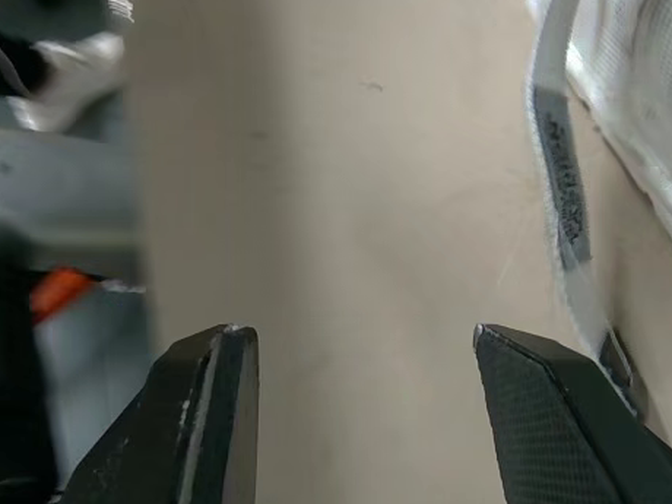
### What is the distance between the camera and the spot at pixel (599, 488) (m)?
0.060m

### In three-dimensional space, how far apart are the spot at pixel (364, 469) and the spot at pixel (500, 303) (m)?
0.051m

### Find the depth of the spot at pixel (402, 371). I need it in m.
0.142m

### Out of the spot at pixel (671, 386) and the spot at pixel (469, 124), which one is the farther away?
the spot at pixel (469, 124)

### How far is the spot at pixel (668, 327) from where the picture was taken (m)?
0.133m

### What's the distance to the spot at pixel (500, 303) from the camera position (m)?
0.141m

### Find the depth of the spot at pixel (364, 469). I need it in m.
0.130m

